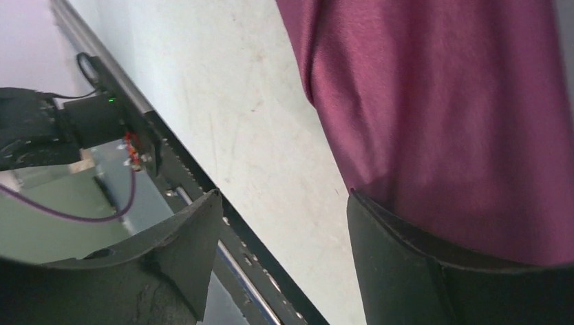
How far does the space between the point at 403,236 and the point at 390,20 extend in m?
0.080

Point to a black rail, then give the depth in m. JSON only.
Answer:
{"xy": [199, 182], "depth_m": 0.316}

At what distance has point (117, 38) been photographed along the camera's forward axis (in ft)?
1.138

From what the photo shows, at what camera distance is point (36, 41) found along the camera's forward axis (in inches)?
21.80

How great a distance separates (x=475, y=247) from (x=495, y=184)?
1.20 inches

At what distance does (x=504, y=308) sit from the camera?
1.89 inches

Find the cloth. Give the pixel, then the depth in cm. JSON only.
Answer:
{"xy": [440, 113], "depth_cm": 11.3}

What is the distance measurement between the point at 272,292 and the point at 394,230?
0.703 ft

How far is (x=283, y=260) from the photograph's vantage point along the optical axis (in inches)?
9.65

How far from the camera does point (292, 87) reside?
0.545 ft

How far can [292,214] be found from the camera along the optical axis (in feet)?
0.690

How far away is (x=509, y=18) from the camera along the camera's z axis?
0.088 metres

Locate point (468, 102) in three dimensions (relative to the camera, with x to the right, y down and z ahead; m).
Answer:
(0.065, -0.021, 0.105)

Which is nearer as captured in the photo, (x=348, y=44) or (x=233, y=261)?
(x=348, y=44)

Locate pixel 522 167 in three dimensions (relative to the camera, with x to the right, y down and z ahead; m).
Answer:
(0.080, 0.002, 0.100)

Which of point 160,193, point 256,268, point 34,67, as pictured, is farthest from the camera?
point 34,67

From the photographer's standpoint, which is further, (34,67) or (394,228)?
(34,67)

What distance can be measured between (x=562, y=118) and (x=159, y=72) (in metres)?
0.302

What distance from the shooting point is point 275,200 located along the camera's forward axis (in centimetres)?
22.1
